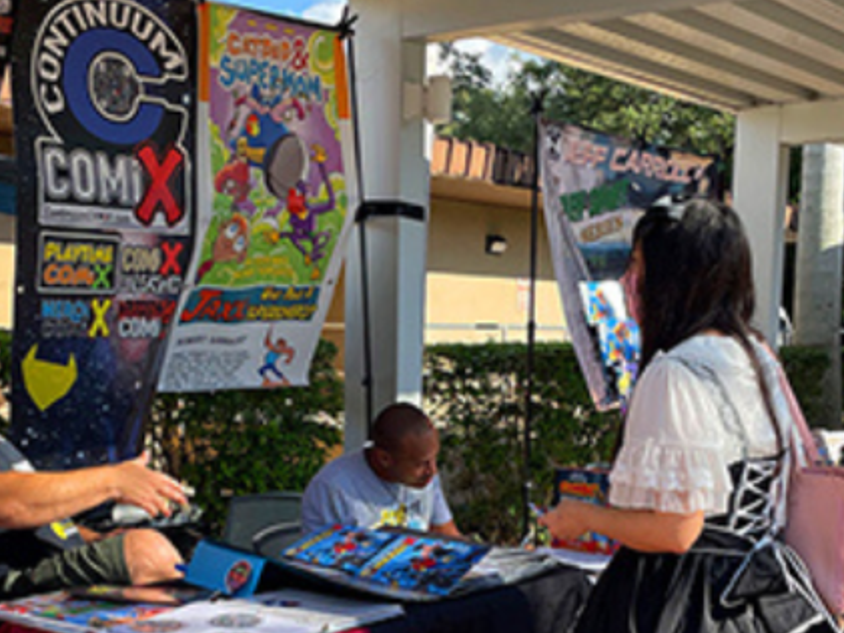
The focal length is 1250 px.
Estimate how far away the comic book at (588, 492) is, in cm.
431.2
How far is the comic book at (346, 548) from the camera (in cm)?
287.1
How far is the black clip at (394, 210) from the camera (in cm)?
518.0
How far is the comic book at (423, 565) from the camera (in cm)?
275.8
